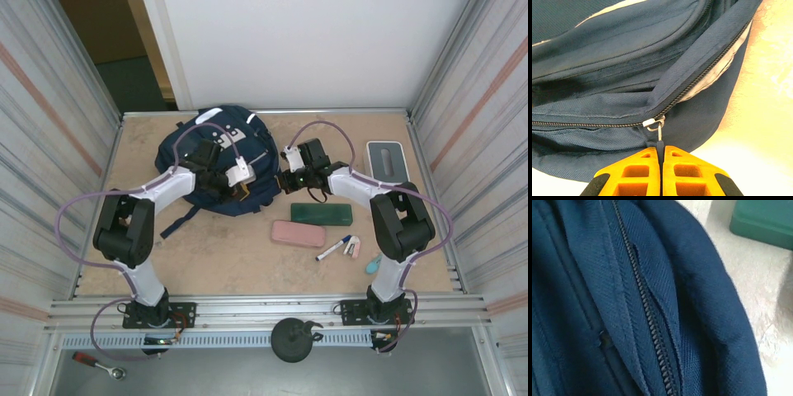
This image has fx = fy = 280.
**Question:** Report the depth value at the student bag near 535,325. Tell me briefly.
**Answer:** Approximately 11.2 centimeters.

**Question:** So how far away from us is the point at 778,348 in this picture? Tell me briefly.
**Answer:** Roughly 18.2 centimeters from the viewpoint.

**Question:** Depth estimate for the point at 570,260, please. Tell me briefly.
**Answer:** About 11.7 centimeters.

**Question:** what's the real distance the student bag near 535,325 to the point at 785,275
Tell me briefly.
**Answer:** About 16.7 centimeters apart.

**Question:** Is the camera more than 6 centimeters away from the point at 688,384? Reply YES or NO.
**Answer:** YES

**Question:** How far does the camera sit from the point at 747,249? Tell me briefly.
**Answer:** About 21.0 centimeters from the camera.

